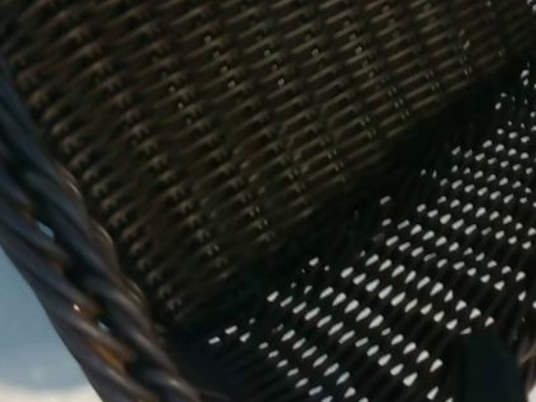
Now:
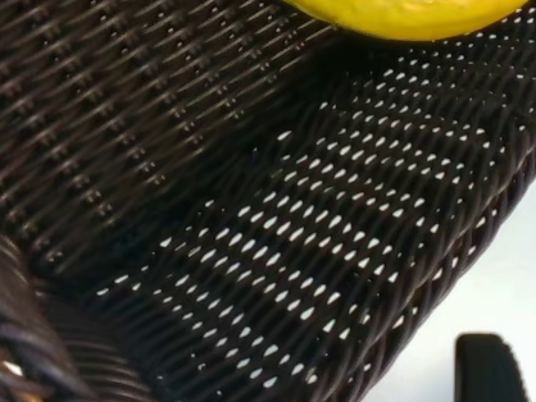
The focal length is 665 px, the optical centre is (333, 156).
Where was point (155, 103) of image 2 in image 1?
[272, 164]
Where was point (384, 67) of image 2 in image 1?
[482, 138]
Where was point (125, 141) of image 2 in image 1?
[243, 199]
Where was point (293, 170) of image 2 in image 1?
[394, 235]
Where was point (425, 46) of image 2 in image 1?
[523, 120]
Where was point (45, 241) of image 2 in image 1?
[168, 290]
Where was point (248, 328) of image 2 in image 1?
[352, 389]
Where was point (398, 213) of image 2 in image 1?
[499, 285]
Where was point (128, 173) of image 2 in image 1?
[244, 230]
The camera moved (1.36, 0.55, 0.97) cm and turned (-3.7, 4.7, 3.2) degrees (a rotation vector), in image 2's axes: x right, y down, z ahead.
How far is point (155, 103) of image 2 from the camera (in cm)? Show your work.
In image 1: (272, 164)
Lens distortion: small
Corrected for the turn = (272, 164) rotated by (3.7, -4.7, -3.2) degrees = (216, 126)
Shift in x = 216 - 155 = 61 px
Pixels from centre = 216 - 333 = -117 px
Depth = (focal length × move right - pixels from centre × move ahead) / shift = (665 × 1.36 - (-117) × 0.97) / 61 = (904.4 - (-113.49)) / 61 = 1017.89 / 61 = 16.7 cm
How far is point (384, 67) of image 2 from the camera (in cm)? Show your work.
In image 1: (482, 138)
Lens distortion: small
Corrected for the turn = (482, 138) rotated by (3.7, -4.7, -3.2) degrees = (424, 89)
Shift in x = 424 - 384 = 40 px
Pixels from centre = 424 - 333 = 91 px
Depth = (focal length × move right - pixels from centre × move ahead) / shift = (665 × 1.36 - 91 × 0.97) / 40 = (904.4 - 88.27) / 40 = 816.13 / 40 = 20.4 cm
